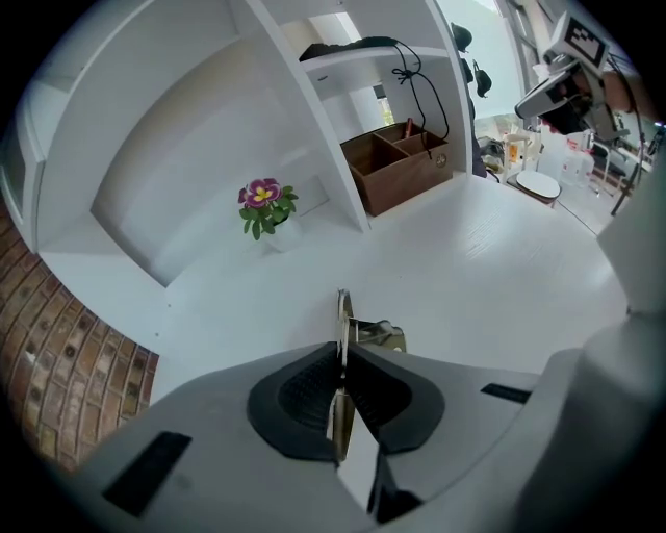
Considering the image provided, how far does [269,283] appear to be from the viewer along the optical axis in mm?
260

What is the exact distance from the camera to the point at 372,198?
0.23 metres

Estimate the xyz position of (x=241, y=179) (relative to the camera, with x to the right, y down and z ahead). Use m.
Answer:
(-0.284, -0.260, 0.396)

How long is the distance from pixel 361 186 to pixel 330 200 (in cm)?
19.8

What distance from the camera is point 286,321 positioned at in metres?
0.20

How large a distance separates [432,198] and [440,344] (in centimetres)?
23.5

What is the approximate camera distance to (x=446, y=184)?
0.24 metres

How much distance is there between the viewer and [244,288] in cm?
27.9

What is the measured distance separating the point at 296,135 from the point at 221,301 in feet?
1.59

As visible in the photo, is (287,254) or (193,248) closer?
(287,254)

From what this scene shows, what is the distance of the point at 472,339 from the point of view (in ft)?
0.36

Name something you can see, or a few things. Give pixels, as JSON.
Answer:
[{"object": "thin clip", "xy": [343, 312]}]

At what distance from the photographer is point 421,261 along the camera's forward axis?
0.580ft

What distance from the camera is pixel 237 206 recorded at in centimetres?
43.7

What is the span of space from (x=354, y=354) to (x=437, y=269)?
137 mm

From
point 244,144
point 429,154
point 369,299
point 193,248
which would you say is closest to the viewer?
point 369,299

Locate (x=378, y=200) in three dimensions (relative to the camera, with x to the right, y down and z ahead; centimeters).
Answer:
(6.7, -10.6, 23.7)

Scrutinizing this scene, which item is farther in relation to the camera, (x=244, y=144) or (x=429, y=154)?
(x=244, y=144)
